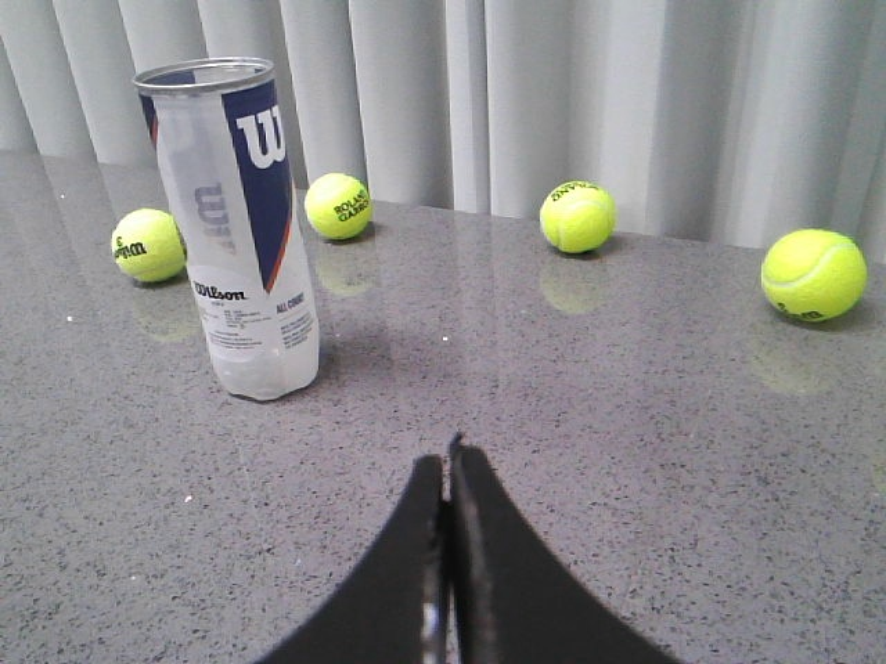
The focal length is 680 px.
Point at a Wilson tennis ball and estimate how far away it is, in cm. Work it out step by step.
Position in the image: (813, 273)
Opposite edges: (814, 230), (814, 321)
Apparent size = 321 - 230 = 91 px
Real size ≈ 6.6 cm
Distance from the camera = focal length * real size / apparent size = 680 * 6.6 / 91 = 49.3 cm
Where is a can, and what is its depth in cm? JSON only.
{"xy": [213, 118], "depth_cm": 34.7}
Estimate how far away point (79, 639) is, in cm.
30.2
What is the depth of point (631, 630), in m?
0.066
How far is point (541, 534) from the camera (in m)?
0.342
